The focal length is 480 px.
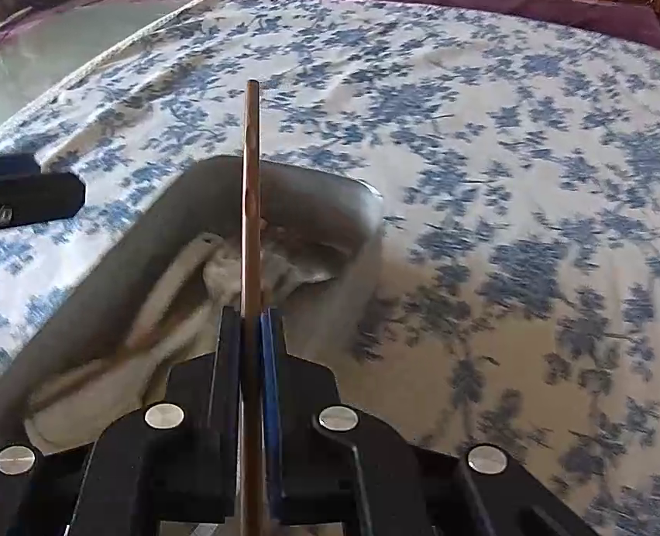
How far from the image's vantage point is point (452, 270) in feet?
0.915

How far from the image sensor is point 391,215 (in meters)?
0.313

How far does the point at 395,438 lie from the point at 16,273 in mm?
318

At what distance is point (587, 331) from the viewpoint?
0.241 meters

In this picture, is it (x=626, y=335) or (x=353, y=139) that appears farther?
(x=353, y=139)

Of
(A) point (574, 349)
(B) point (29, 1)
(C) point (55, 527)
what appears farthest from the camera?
(B) point (29, 1)

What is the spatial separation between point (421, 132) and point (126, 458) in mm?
352

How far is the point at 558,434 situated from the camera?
0.205m

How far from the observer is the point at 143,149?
0.387 metres

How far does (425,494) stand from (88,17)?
95.2 centimetres

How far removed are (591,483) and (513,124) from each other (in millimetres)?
295

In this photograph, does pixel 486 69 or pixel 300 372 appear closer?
pixel 300 372

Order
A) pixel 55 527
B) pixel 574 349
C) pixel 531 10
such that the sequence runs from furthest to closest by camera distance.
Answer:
pixel 531 10, pixel 574 349, pixel 55 527

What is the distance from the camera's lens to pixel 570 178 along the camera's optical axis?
1.062 ft

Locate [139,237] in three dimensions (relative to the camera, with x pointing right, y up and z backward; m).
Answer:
(-0.104, 0.015, -0.246)

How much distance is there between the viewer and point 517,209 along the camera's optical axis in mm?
309

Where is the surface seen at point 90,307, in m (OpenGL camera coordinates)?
(-0.121, -0.023, -0.222)

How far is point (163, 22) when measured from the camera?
62.2 cm

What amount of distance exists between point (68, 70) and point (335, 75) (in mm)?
387

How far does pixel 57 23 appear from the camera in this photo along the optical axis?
0.747 m

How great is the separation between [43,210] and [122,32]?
0.638 meters

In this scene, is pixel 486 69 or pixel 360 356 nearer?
pixel 360 356

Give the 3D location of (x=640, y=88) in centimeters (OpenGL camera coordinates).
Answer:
(35.1, 17.7, -41.7)
